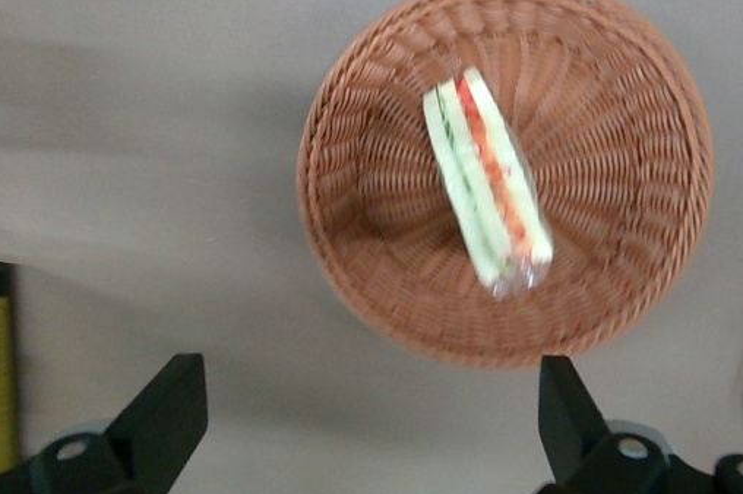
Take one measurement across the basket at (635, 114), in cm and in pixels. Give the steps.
True size ≈ 28.8 cm
Edges: (306, 221), (705, 118)
Apparent size = sqrt((705 - 306)^2 + (221 - 118)^2) = 412 px
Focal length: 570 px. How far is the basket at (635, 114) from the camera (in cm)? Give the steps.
Depth = focal length * true size / apparent size = 570 * 28.8 / 412 = 39.8 cm
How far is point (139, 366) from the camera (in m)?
0.518
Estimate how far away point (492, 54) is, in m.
0.420
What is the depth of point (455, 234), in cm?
45.8
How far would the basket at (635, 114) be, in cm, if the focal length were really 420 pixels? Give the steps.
Depth = focal length * true size / apparent size = 420 * 28.8 / 412 = 29.4 cm
